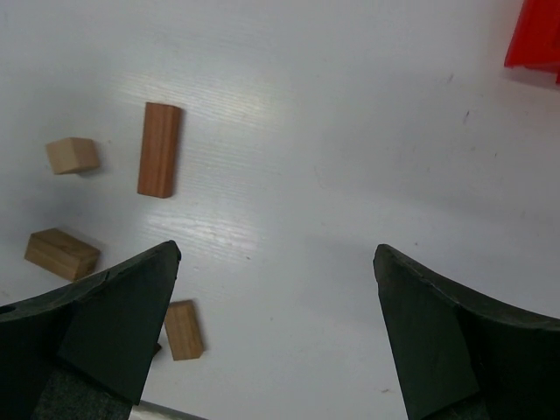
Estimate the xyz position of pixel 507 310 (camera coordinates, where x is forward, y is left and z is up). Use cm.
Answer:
(7.8, -5.1, -2.3)

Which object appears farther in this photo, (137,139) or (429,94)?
(137,139)

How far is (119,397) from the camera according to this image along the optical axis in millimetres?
100

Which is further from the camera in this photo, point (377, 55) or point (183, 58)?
point (183, 58)

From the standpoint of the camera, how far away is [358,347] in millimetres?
345

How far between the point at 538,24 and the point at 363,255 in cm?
22.8

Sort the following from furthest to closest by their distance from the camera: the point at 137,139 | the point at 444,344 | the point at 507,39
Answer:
the point at 137,139 > the point at 507,39 > the point at 444,344

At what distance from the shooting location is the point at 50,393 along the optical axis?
0.237 ft

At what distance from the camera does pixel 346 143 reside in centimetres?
31.9

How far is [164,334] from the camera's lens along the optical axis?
37.1cm

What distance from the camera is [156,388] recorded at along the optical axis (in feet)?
1.26

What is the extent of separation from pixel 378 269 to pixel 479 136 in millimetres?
228

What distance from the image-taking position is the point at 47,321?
7.1 centimetres

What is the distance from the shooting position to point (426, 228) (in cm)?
32.0

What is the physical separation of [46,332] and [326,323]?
30.3 centimetres

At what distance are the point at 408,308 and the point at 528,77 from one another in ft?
0.95

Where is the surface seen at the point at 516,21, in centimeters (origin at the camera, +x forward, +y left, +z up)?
(28.7, -19.4, 15.8)
